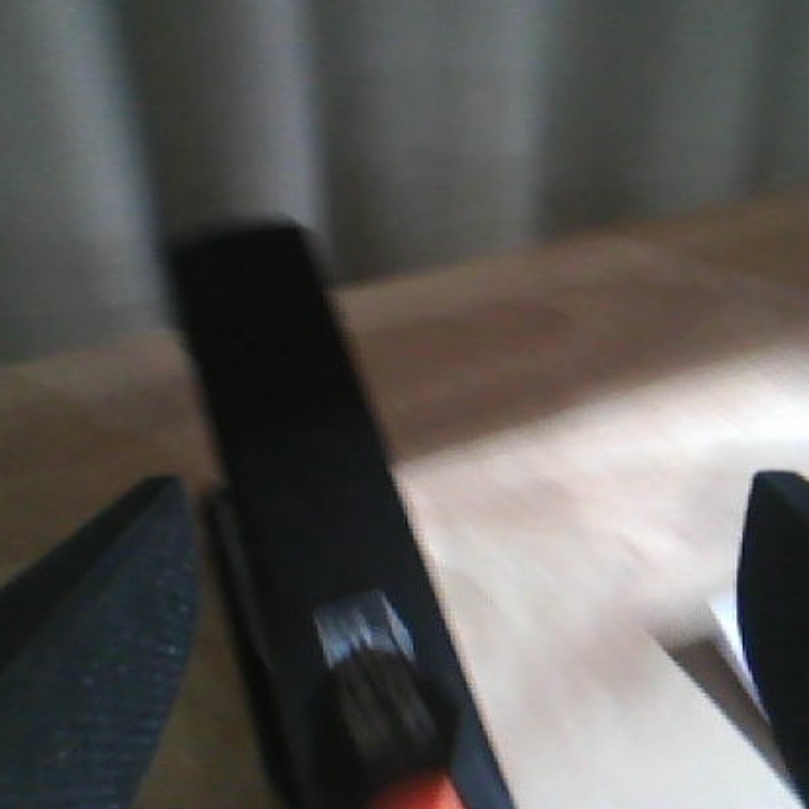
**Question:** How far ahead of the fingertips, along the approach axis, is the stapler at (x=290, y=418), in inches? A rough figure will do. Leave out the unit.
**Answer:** 3

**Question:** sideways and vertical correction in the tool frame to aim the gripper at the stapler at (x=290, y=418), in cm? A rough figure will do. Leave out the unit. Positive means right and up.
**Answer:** [-4, -3]

